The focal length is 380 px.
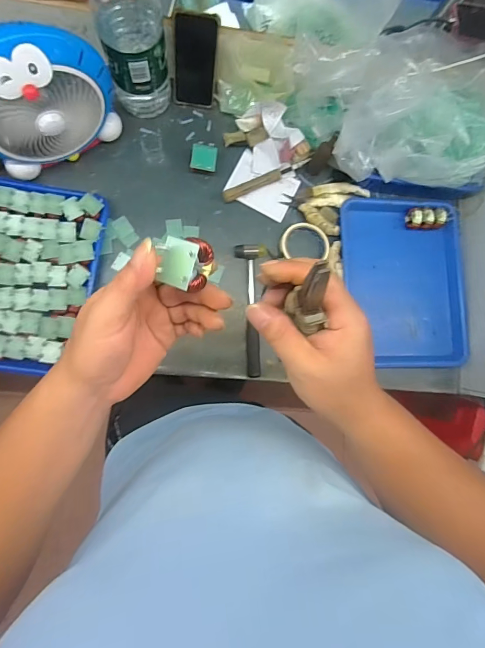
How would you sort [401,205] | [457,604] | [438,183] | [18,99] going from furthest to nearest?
[401,205], [438,183], [18,99], [457,604]

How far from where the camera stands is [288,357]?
0.293m

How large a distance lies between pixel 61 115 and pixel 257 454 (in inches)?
22.77

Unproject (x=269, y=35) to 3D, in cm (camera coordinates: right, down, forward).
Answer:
(4.6, -48.2, 58.8)

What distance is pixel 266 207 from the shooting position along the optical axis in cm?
74.5

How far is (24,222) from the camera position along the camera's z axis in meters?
0.650

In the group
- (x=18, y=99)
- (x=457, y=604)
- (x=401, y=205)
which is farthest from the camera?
(x=401, y=205)

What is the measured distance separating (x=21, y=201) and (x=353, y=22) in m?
0.682

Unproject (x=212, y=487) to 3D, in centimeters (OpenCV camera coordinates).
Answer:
(-2.4, 13.1, 32.4)

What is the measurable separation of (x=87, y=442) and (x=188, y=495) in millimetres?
93

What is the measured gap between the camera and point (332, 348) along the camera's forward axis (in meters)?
0.289

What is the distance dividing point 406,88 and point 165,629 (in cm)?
66.0

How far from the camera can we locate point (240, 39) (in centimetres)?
60.3

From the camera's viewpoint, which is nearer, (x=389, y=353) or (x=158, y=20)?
(x=158, y=20)

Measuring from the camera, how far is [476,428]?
109.5 cm

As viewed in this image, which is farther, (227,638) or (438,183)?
(438,183)

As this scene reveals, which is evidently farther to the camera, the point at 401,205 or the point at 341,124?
the point at 401,205

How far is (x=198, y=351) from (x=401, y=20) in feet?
2.870

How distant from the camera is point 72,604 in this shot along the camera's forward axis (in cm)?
23.2

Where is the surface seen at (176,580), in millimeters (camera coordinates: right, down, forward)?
(-40, 156, 251)

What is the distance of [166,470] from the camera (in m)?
0.342

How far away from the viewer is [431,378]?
31.25 inches

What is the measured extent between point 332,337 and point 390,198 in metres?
0.612
